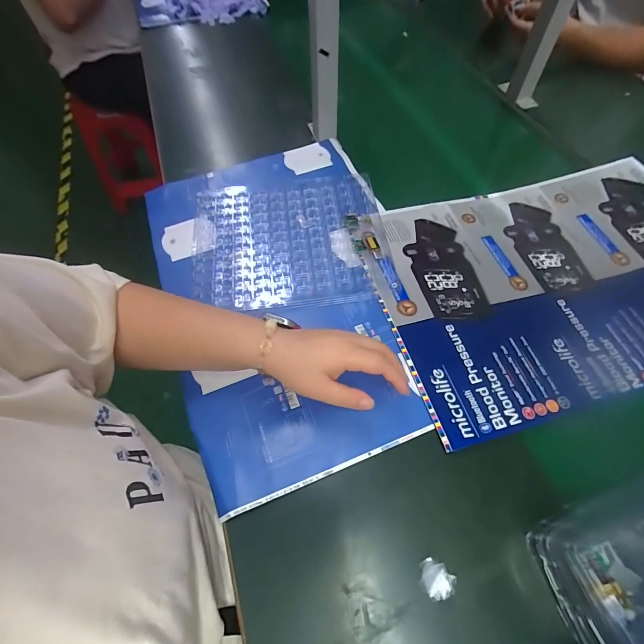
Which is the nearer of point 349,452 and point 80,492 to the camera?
point 80,492

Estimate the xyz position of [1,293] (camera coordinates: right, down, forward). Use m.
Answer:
(-0.217, -0.019, 0.238)

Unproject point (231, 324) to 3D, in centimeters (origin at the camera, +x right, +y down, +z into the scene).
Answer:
(-9.1, 0.3, 35.4)

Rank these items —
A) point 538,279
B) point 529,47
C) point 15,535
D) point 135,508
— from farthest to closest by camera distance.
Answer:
point 529,47
point 538,279
point 135,508
point 15,535

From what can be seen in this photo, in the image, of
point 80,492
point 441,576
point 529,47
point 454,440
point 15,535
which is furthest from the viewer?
point 529,47

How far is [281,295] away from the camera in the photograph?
1.603 feet

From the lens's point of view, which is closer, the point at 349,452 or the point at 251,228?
the point at 349,452

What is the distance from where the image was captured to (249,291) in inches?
19.47

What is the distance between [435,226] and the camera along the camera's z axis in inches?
22.70

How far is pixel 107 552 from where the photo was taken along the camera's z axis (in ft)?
0.688

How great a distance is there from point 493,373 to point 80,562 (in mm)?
425

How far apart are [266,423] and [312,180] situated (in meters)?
0.422

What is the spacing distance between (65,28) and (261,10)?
595mm

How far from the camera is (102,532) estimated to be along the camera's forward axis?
21.2cm

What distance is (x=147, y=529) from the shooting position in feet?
0.778

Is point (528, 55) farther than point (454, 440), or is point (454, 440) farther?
point (528, 55)

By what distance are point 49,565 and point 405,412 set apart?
0.330 metres

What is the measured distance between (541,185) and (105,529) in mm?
765

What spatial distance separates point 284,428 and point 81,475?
0.716 ft

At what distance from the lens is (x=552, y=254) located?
55.1cm

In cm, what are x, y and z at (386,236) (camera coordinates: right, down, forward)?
(10.0, -13.4, 55.0)

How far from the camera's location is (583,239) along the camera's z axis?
0.577 m

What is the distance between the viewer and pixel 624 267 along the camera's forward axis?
546mm
